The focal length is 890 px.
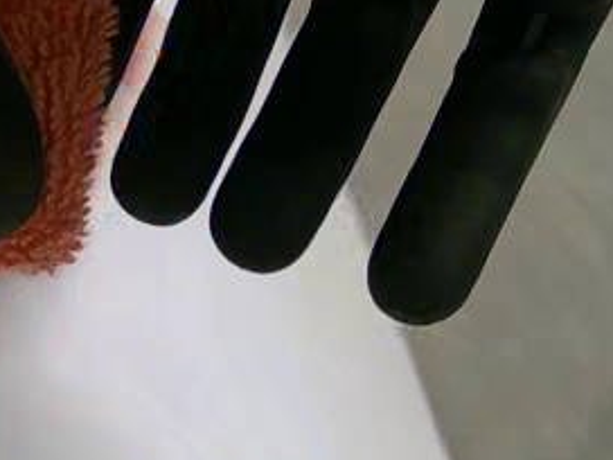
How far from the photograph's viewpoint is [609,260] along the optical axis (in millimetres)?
628

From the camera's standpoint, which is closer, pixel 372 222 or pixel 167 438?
pixel 167 438

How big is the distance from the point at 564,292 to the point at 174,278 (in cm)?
32.0

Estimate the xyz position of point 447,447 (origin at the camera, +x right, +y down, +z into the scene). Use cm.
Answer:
(9.7, 15.3, 63.8)

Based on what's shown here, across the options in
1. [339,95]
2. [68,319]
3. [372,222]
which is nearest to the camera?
[339,95]

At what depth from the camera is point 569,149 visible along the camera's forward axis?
26.25 inches

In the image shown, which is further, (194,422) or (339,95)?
(194,422)

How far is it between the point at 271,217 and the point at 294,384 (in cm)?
34.1

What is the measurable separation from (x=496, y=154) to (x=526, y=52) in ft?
0.05

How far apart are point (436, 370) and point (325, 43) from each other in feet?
1.79

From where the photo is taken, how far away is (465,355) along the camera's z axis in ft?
2.15

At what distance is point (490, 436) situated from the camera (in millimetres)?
627

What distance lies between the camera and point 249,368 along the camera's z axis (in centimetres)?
43.6

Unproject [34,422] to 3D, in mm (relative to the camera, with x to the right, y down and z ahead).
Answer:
(-90, 64, 284)

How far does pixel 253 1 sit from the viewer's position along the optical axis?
0.458 feet

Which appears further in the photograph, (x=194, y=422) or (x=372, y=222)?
(x=372, y=222)

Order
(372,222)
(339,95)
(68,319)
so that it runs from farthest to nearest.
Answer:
(372,222) → (68,319) → (339,95)

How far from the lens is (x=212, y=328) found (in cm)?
42.4

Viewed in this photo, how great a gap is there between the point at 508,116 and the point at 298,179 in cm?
3.1

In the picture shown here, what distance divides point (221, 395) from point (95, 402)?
0.09 m

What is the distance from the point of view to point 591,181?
65.2 cm

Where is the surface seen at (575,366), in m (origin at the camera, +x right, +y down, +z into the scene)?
(0.174, 0.090, 0.615)

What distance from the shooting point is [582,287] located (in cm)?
63.0
